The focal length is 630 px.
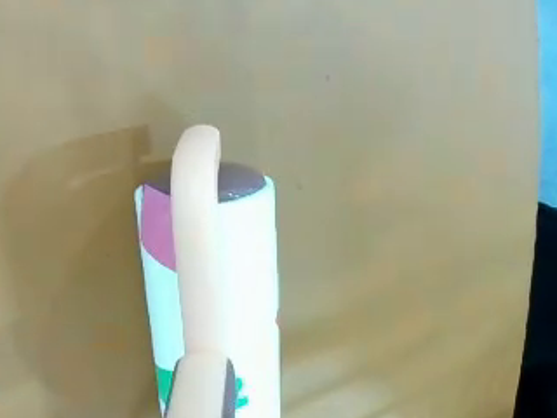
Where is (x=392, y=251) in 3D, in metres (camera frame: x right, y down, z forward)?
(0.054, 0.019, 0.295)

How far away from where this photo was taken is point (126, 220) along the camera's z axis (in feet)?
0.720

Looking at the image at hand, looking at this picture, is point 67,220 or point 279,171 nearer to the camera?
point 67,220

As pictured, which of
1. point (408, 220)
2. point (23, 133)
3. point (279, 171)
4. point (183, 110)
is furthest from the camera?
point (408, 220)

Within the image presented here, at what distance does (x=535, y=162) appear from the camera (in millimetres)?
344

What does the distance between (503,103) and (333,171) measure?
11.8cm

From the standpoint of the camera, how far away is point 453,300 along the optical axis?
1.084 ft

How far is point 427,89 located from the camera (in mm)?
285

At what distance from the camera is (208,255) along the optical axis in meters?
0.160

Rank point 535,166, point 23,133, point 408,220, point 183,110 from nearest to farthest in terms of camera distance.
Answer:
point 23,133 < point 183,110 < point 408,220 < point 535,166

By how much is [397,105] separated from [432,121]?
25 mm

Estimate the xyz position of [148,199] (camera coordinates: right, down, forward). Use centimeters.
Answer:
(-4.0, -0.3, 19.4)

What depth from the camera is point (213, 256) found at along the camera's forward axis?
16.1 cm

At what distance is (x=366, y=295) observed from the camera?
292 mm

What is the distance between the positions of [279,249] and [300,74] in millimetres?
72

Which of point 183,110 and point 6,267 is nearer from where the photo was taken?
point 6,267

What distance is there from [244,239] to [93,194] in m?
0.063

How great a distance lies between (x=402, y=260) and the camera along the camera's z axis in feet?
0.985

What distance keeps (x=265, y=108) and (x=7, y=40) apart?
0.325ft

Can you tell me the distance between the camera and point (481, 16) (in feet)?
0.971

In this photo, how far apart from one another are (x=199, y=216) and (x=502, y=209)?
228mm

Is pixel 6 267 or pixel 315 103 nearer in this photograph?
pixel 6 267

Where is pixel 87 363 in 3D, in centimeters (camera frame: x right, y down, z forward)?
(-7.1, 5.7, 22.3)
